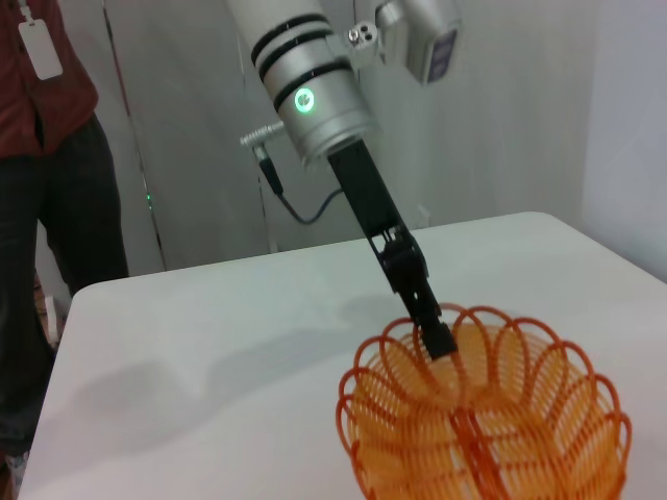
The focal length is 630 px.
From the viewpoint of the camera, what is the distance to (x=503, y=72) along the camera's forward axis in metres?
1.145

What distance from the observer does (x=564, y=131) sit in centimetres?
98.0

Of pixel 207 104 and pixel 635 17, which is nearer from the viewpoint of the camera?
pixel 635 17

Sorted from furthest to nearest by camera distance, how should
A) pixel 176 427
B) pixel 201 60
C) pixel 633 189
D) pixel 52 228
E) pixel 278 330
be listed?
pixel 201 60, pixel 52 228, pixel 633 189, pixel 278 330, pixel 176 427

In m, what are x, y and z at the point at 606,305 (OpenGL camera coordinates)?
(0.267, -0.054, -0.639)

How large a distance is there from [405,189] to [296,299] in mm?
1195

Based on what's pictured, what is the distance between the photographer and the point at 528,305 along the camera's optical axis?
64.6 centimetres

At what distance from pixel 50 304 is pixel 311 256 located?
1.490 metres

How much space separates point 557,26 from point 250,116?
1222 millimetres

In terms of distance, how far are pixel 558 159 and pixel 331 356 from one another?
24.02 inches

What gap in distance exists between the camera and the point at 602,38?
0.736 metres

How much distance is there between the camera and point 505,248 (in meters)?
0.775

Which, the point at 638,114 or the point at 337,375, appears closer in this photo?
the point at 337,375

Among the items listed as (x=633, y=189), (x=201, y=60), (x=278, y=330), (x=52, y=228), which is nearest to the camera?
(x=278, y=330)

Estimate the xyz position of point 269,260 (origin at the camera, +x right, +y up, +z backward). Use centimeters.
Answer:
(-8.7, -1.1, -77.2)

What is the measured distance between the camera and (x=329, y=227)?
222.7 centimetres

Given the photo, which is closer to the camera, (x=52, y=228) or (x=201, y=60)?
(x=52, y=228)

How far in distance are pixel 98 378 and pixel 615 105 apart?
2.054 ft

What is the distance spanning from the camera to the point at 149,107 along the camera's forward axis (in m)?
1.944

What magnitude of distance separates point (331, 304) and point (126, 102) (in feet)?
4.928

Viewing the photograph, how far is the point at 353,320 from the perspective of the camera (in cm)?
63.6

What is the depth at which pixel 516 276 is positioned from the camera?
705 millimetres

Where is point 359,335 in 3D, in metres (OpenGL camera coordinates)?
(0.018, -0.081, -0.609)
